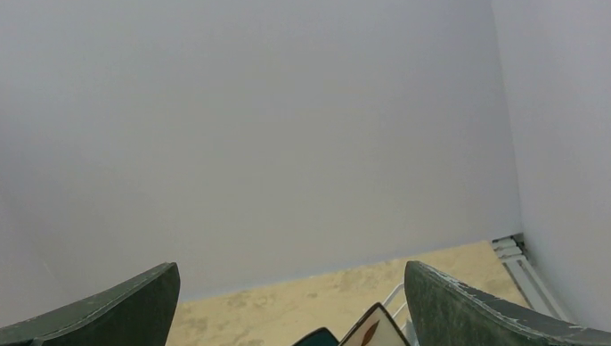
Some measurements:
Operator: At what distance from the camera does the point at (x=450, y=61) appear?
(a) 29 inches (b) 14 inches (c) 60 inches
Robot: a
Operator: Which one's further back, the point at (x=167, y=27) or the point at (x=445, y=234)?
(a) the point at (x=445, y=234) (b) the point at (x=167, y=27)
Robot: a
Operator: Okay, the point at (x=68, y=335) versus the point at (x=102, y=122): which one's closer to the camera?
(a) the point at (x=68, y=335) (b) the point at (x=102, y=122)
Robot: a
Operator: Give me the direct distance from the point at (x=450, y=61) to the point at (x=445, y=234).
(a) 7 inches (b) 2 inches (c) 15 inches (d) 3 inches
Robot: c
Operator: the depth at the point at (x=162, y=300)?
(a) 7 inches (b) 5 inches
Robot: b
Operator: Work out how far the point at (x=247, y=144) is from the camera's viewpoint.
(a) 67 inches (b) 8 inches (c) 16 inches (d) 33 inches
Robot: d
